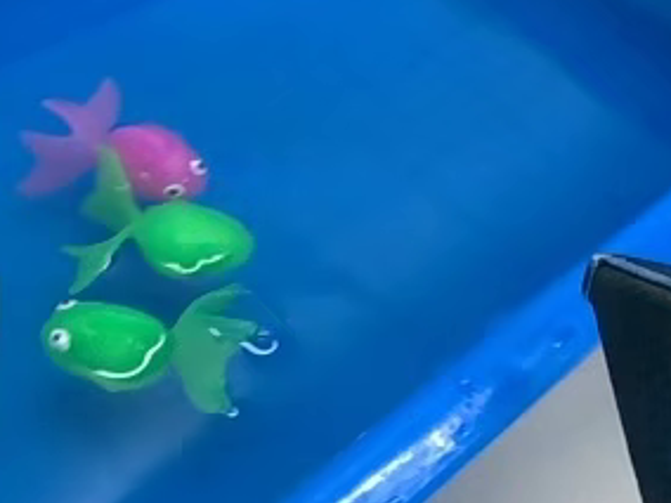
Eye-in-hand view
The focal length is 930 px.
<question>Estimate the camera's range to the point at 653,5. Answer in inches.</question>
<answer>approximately 10.3 inches</answer>
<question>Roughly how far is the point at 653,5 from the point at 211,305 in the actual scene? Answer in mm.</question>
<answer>approximately 154 millimetres</answer>
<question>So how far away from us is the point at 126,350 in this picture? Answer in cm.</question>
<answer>approximately 16.8 centimetres</answer>
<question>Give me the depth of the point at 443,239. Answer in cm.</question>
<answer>approximately 21.1 centimetres</answer>
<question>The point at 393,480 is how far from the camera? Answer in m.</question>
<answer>approximately 0.107 metres</answer>
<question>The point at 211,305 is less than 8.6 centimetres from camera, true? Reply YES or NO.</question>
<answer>NO</answer>
